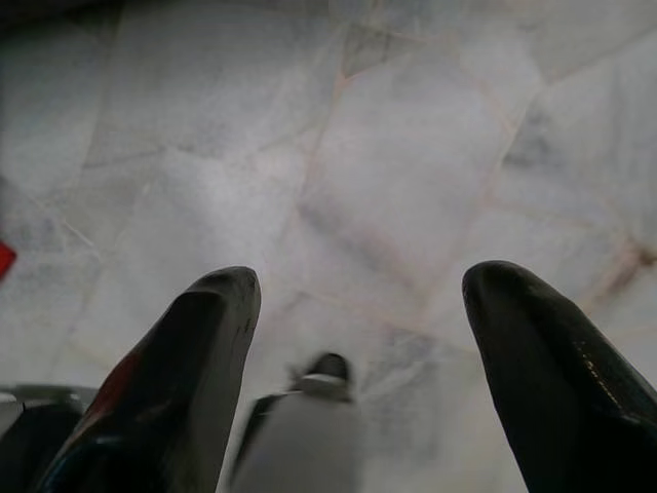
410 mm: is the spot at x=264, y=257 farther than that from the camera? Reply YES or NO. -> YES
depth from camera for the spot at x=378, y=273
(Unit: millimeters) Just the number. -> 644
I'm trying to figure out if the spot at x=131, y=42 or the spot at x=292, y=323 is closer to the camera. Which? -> spot at x=292, y=323
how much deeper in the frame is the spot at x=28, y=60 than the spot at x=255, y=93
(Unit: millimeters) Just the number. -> 133
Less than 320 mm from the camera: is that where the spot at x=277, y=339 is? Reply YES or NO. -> NO
